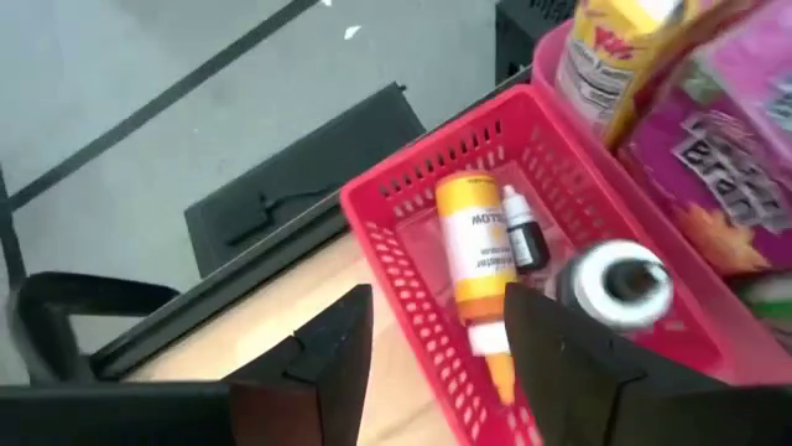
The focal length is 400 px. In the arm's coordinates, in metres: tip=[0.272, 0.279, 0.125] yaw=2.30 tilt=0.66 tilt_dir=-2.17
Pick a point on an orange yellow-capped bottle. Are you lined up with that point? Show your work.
Orange yellow-capped bottle: pixel (468, 197)
Spot straight below the gripper: (458, 323)
Gap right in the image ≈ 0.009 m
Gap up in the image ≈ 0.061 m
Image right, in the arm's axes = (cos(yaw), sin(yaw)) = (cos(2.30), sin(2.30)) = (-0.666, 0.746)
Image up, in the arm's axes = (-sin(yaw), cos(yaw)) = (-0.746, -0.666)
Move = gap right * image right + gap up * image up = 0.009 * (-0.666, 0.746) + 0.061 * (-0.746, -0.666) = (-0.051, -0.034) m
Target = tip + move = (0.272, 0.279) + (-0.051, -0.034) = (0.221, 0.245) m
Length of the move = sqrt((-0.051)^2 + (-0.034)^2) = 0.061 m
Lined up (within 0.02 m)? 0.061 >= 0.02, so no
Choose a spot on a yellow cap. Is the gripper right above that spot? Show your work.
Yellow cap: pixel (499, 361)
Spot straight below the gripper: (458, 323)
Gap right in the image ≈ 0.020 m
Gap up in the image ≈ -0.020 m
Image right, in the arm's axes = (cos(yaw), sin(yaw)) = (cos(2.30), sin(2.30)) = (-0.666, 0.746)
Image up, in the arm's axes = (-sin(yaw), cos(yaw)) = (-0.746, -0.666)
Move = gap right * image right + gap up * image up = 0.020 * (-0.666, 0.746) + (-0.020) * (-0.746, -0.666) = (0.002, 0.028) m
Target = tip + move = (0.272, 0.279) + (0.002, 0.028) = (0.274, 0.307) m
Length of the move = sqrt(0.002^2 + 0.028^2) = 0.028 m
Lined up (within 0.02 m)? 0.028 >= 0.02, so no
